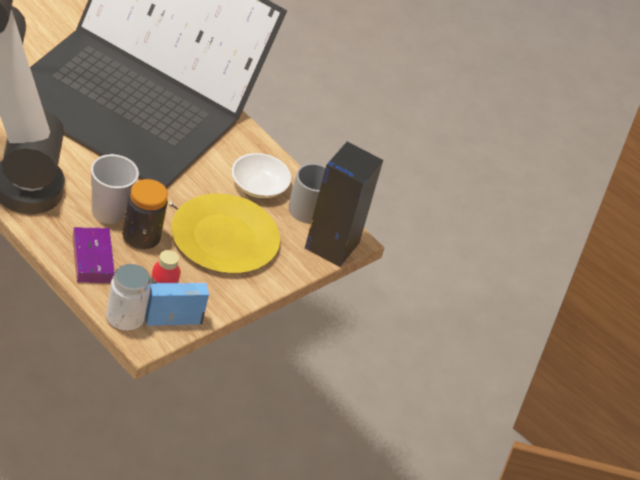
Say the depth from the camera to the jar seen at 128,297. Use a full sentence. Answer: The scene depth at the jar seen at 128,297 is 3.42 m.
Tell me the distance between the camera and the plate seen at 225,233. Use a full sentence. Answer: From where the picture was taken, the plate seen at 225,233 is about 3.67 m away.
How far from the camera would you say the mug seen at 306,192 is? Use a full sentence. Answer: Along the camera's viewing axis, the mug seen at 306,192 is 3.68 m out.
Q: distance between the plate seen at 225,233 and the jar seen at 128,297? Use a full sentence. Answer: The distance separating the plate seen at 225,233 and the jar seen at 128,297 is roughly 0.30 m.
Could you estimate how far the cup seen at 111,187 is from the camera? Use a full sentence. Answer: Measured from the camera, the cup seen at 111,187 is 3.56 m away.
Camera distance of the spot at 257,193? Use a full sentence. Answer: In camera coordinates, the spot at 257,193 has a depth of 3.72 m.
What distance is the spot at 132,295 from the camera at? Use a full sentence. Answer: Along the camera's viewing axis, the spot at 132,295 is 3.42 m out.
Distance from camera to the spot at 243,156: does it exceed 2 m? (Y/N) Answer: Y
